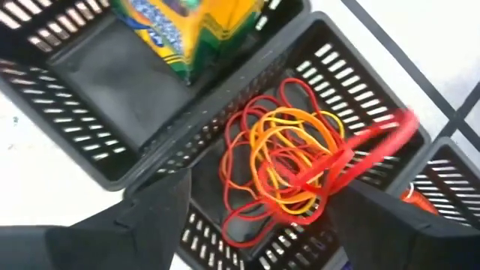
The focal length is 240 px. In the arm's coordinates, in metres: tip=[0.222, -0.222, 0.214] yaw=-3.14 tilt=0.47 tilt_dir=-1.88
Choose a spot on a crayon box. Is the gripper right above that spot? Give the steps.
Crayon box: pixel (176, 31)
Where the gripper would land: (237, 169)
Error right in the picture ≈ -0.040 m
Error up in the picture ≈ 0.073 m
Picture right, in the arm's axes = (cos(yaw), sin(yaw)) = (cos(-3.14), sin(-3.14)) = (-1.000, -0.002)
Picture up, in the arm's axes = (-sin(yaw), cos(yaw)) = (0.002, -1.000)
Move = error right × picture right + error up × picture up = -0.040 × (-1.000, -0.002) + 0.073 × (0.002, -1.000) = (0.040, -0.073) m
Goal = tip + move = (0.222, -0.222) + (0.040, -0.073) = (0.262, -0.295) m
Length of the move = √(0.040² + (-0.073)²) = 0.083 m
Lined up (within 0.02 m)? 0.083 ≥ 0.02, so no
